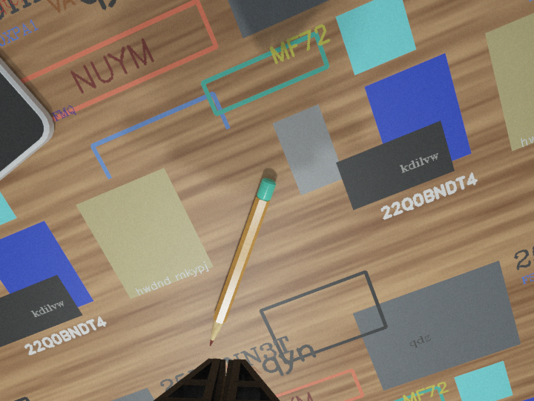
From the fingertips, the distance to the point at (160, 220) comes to 12.3 cm.
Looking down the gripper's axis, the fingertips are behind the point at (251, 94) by 11.3 cm.
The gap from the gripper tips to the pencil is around 10.7 cm.
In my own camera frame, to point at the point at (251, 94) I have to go up.
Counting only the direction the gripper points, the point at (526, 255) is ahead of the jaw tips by 11.8 cm.
